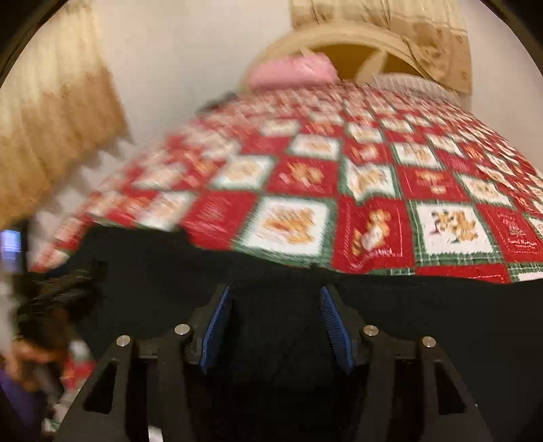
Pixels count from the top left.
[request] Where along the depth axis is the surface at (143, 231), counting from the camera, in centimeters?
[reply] 24.4
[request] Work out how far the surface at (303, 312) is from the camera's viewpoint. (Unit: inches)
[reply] 5.1
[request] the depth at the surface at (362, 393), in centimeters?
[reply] 4.5
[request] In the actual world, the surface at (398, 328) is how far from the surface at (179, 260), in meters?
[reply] 0.198
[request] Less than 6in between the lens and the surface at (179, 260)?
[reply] nope
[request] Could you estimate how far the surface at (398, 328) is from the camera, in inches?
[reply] 4.0
